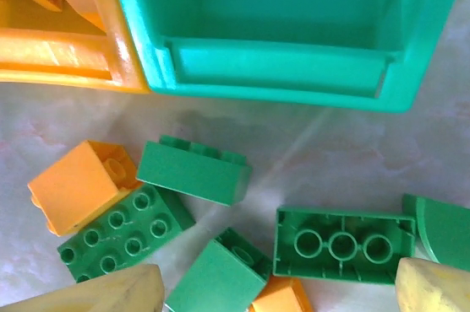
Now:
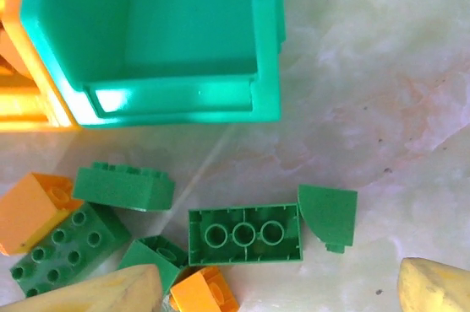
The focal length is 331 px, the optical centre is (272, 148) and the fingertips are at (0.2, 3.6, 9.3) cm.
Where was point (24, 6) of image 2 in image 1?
out of view
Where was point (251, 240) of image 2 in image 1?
[351, 254]
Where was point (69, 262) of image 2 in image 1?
[128, 251]
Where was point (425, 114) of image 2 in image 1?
out of view
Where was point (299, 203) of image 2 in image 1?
[419, 220]
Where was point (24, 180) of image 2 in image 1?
[79, 149]
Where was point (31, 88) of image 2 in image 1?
[95, 36]
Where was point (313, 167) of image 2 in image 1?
[423, 170]
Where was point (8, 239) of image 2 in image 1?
[58, 217]
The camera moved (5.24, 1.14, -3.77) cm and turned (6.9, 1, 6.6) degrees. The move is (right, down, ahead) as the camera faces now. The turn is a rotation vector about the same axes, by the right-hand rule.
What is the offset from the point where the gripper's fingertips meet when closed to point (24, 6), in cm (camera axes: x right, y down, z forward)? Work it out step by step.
Same point in image 1: out of view, so can't triangulate
Depth ≈ 15.5 cm
Right of the camera ≈ -11.8 cm
Down from the camera ≈ -6.8 cm
Offset = (right, down, depth) - fingertips = (-11.8, -6.8, 15.5) - (0.2, 3.6, 9.3) = (-12.0, -10.4, 6.2) cm
Is that point where the fingertips would close? no
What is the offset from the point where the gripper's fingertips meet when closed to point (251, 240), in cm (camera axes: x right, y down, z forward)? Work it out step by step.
Same point in image 1: (351, 254)
Lens distortion: small
Corrected for the turn = (351, 254) rotated by (-6.9, -1, -6.6) degrees = (363, 289)
Shift in x = 363 - 251 = 112 px
Pixels from centre = 363 - 272 = 91 px
Depth = (focal length · move right - pixels from centre · move ahead) / shift = (331 · 5.24 - 91 · (-3.77)) / 112 = (1734.44 - (-343.07)) / 112 = 2077.51 / 112 = 18.5 cm
Right of the camera = (x - centre x) · depth / focal length = (251 - 272) · 18.5 / 331 = -1.2 cm
Down from the camera = (y - centre y) · depth / focal length = (240 - 148) · 18.5 / 331 = 5.1 cm
Offset = (right, down, depth) - fingertips = (-1.2, 5.1, 18.5) - (0.2, 3.6, 9.3) = (-1.4, 1.5, 9.2) cm
Is that point where the fingertips would close? no
